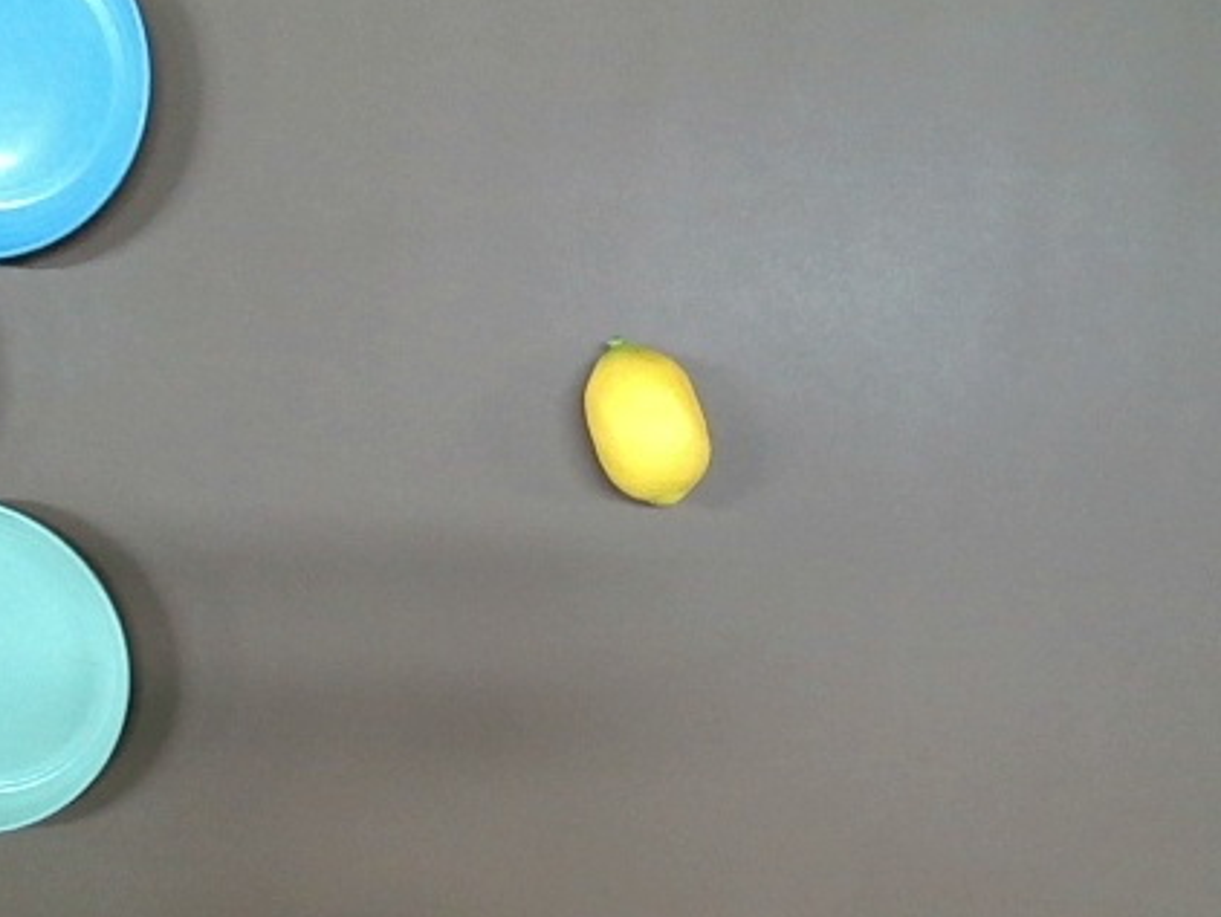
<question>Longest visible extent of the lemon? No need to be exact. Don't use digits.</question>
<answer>Nine centimetres</answer>
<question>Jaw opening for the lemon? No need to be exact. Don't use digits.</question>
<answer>Six centimetres</answer>
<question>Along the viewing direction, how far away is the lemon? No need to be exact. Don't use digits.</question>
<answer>Fifty-seven centimetres</answer>
